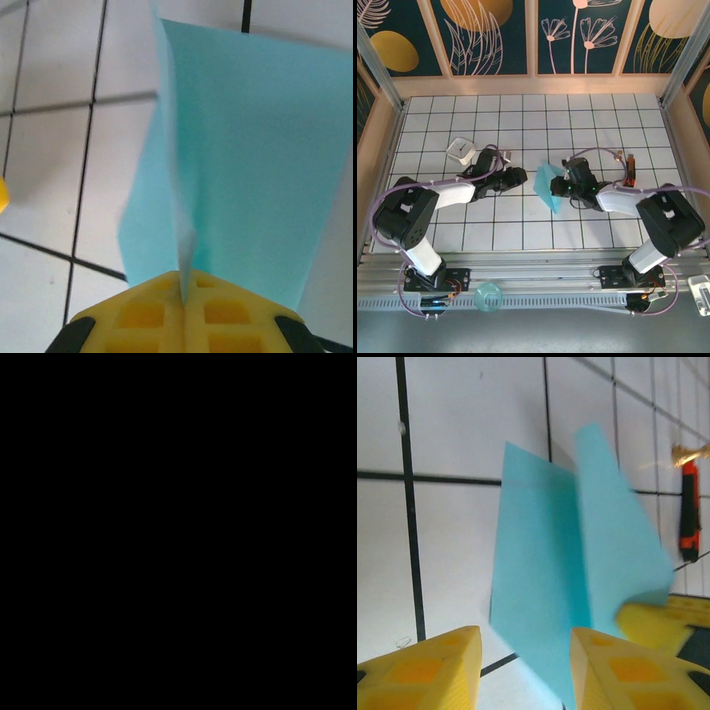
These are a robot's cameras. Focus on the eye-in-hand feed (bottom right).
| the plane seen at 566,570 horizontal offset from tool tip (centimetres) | 3.0 to the right |
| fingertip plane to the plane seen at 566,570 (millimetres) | 104 |
